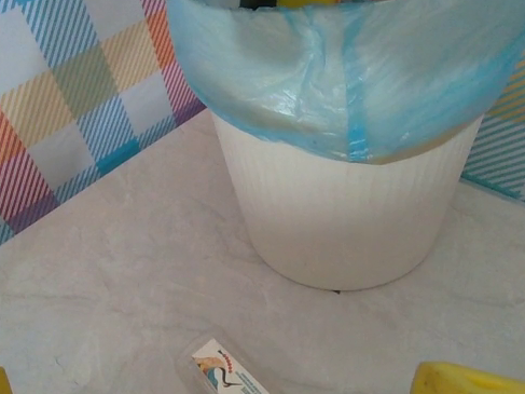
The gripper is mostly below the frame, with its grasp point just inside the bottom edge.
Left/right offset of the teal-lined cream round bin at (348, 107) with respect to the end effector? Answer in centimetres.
8.5 centimetres right, roughly.
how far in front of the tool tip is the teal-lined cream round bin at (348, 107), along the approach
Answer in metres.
The teal-lined cream round bin at (348, 107) is 0.192 metres ahead.
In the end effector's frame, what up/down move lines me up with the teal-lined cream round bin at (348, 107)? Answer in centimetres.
The up/down offset of the teal-lined cream round bin at (348, 107) from the tool axis, in the tool frame, is 2.5 centimetres up.
